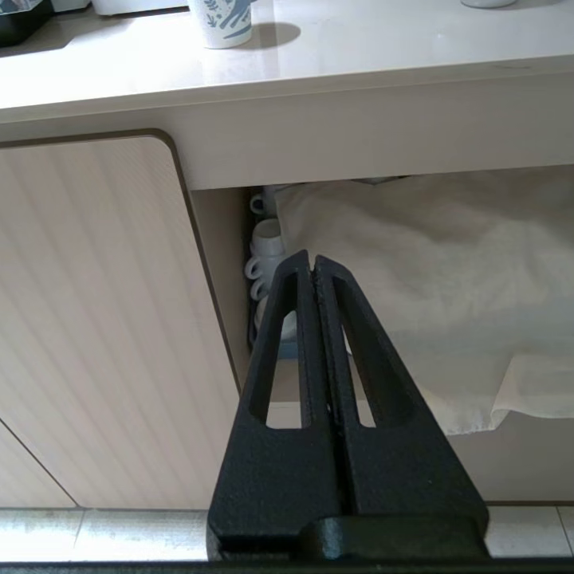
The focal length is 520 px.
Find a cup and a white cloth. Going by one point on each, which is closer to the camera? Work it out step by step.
Cup: pixel (214, 26), depth: about 48.9 cm
White cloth: pixel (569, 284), depth: about 70.6 cm
Comparison: 48.9 < 70.6
Answer: cup
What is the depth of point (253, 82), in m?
0.44
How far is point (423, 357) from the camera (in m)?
0.79
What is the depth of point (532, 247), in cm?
69.6
